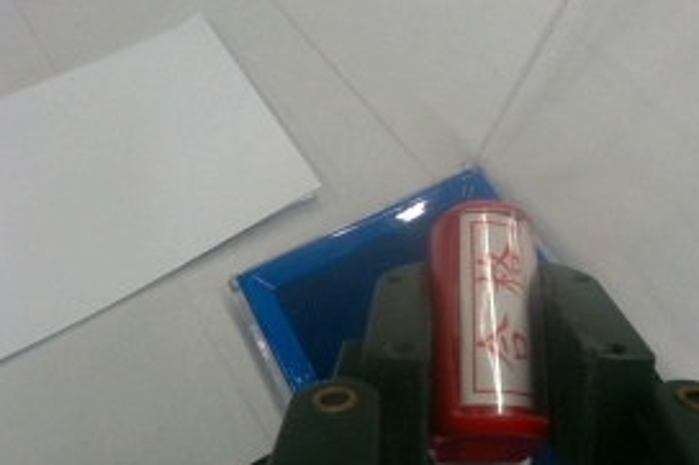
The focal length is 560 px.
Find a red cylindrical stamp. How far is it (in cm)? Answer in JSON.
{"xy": [489, 420], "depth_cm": 8.4}
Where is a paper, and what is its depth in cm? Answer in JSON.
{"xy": [80, 183], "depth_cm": 19.1}
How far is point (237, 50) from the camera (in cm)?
22.6
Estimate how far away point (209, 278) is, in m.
0.18
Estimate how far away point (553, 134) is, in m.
0.21
